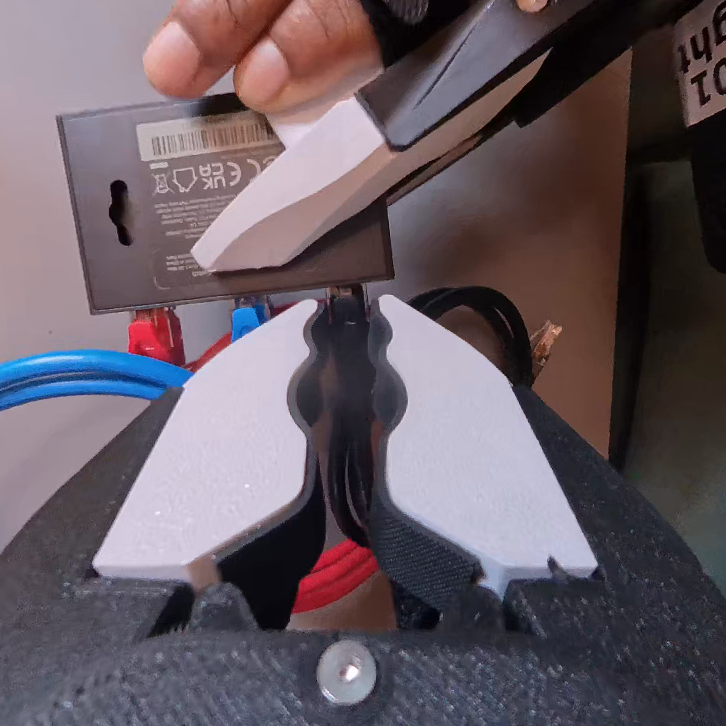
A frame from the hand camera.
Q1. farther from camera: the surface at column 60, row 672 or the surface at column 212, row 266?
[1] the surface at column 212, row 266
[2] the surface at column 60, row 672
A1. 1

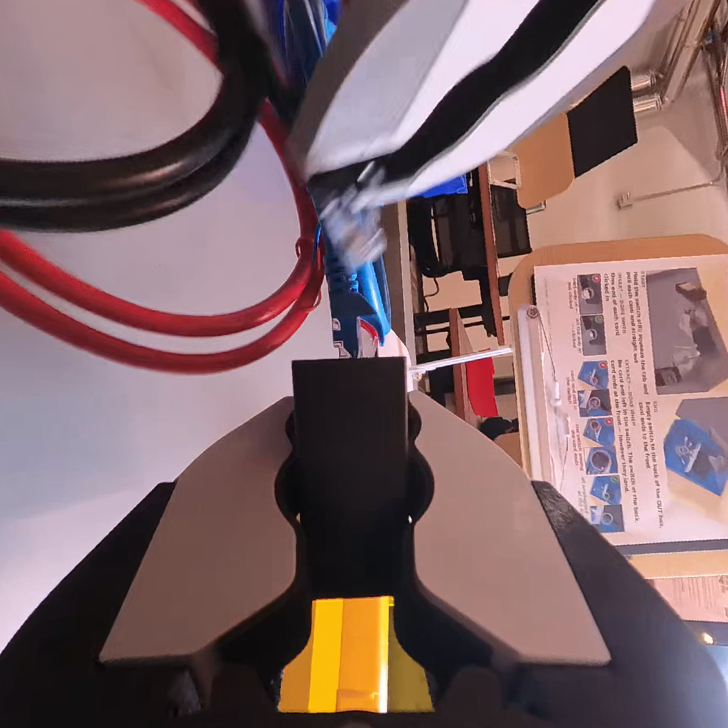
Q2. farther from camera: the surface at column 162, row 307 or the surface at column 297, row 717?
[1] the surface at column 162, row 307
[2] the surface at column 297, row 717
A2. 1

